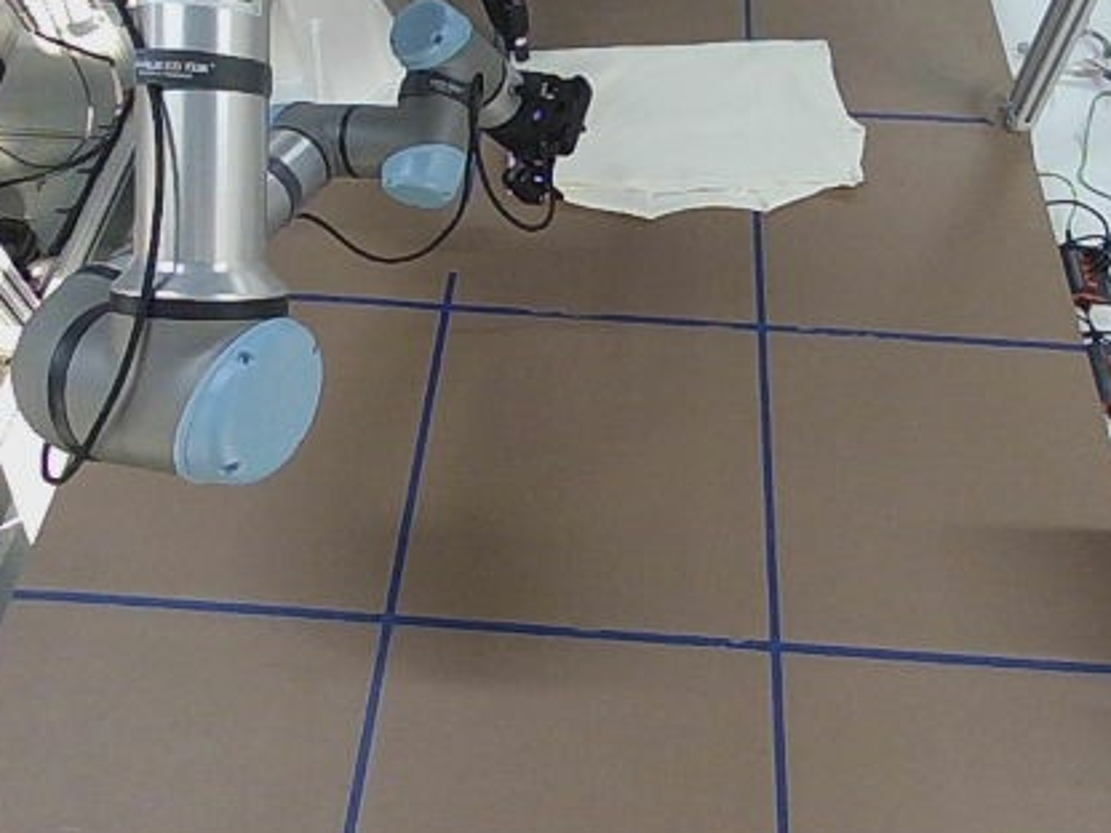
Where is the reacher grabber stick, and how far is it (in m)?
(1085, 65), 1.661 m
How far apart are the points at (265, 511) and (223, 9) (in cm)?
62.2
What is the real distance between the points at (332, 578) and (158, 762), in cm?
23.0
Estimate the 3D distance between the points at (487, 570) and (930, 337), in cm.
61.6
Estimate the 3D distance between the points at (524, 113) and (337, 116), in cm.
20.3
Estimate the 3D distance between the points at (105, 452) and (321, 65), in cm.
81.9
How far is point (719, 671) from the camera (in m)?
0.987
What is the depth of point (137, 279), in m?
0.643
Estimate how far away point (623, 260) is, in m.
1.294
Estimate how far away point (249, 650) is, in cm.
100.0
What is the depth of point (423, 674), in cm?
98.7
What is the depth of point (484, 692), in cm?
97.8
